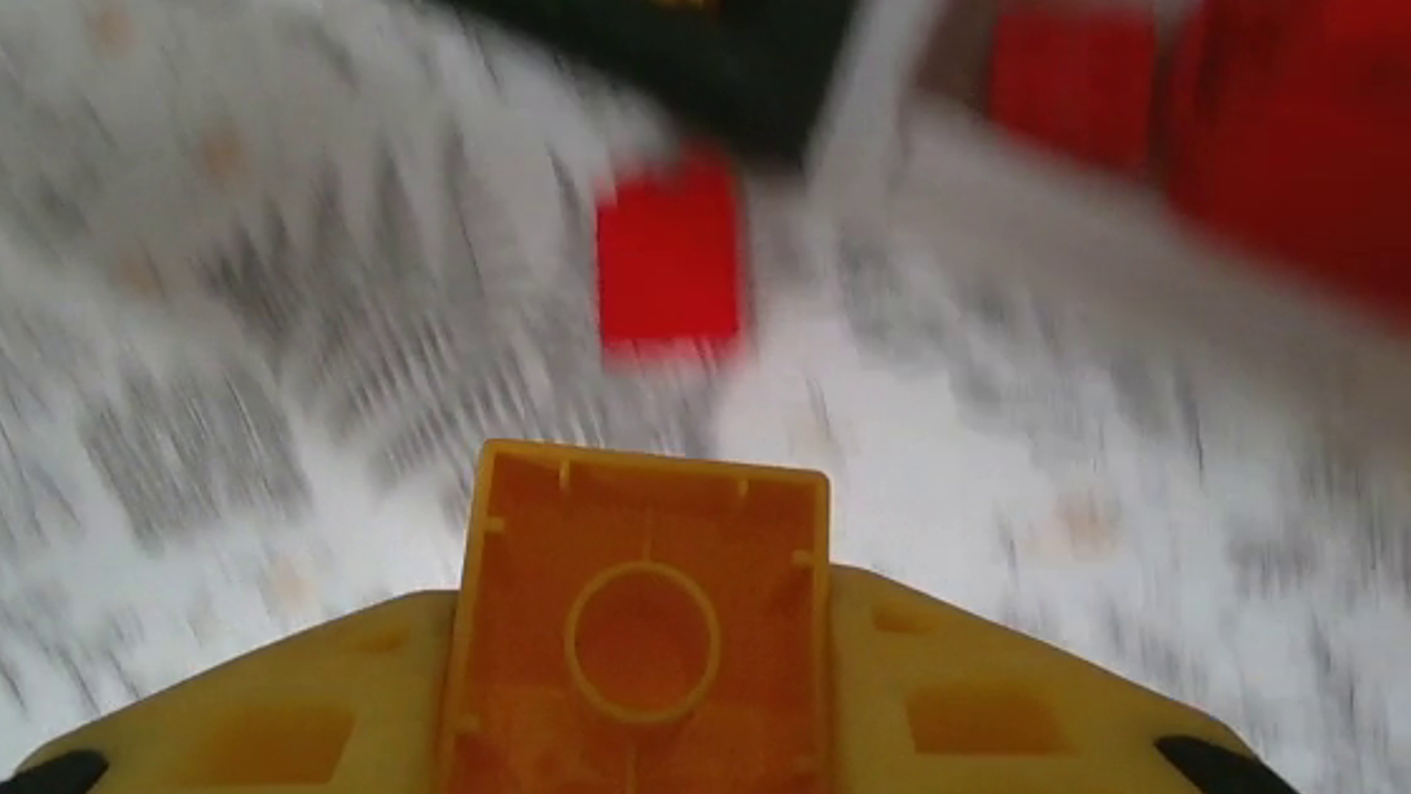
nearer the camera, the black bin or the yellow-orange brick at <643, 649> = the yellow-orange brick
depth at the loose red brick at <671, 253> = 0.215 m
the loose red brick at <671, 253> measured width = 0.033 m
